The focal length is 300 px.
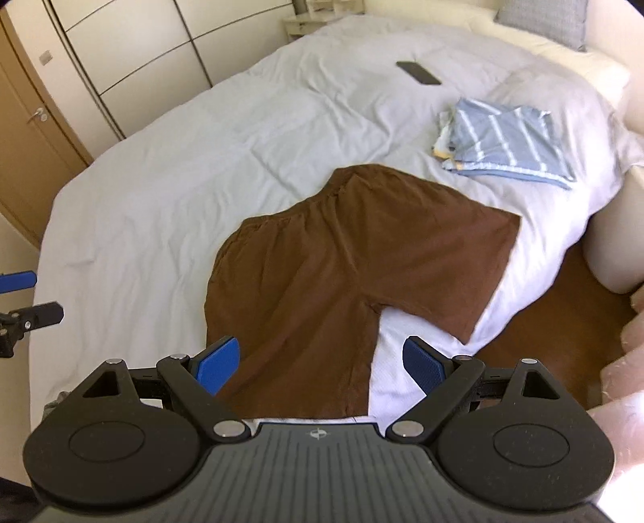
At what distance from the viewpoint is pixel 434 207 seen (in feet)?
1.571

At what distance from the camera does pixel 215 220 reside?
634mm

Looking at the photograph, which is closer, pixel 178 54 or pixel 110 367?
pixel 110 367

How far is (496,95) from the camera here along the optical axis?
0.655 m

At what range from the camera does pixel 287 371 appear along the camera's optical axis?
0.393 m

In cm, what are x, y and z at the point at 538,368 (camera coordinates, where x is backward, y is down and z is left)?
(-7.1, 3.0, -6.8)

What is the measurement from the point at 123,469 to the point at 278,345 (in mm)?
376

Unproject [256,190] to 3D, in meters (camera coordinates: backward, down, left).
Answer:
(-0.670, -0.197, 0.158)

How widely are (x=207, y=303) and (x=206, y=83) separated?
2208 mm

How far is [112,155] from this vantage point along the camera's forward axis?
100.2cm

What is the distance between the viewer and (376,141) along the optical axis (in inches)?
26.76

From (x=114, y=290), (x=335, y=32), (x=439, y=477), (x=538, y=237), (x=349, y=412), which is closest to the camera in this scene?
(x=439, y=477)

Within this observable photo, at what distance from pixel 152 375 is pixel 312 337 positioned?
1.119 feet

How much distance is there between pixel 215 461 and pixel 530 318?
3.731ft

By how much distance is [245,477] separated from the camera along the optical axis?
0.042m

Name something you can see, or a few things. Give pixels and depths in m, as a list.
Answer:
- folded blue striped garment [507,141]: 0.536 m

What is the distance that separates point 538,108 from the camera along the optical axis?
533mm

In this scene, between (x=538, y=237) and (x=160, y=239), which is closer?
(x=538, y=237)
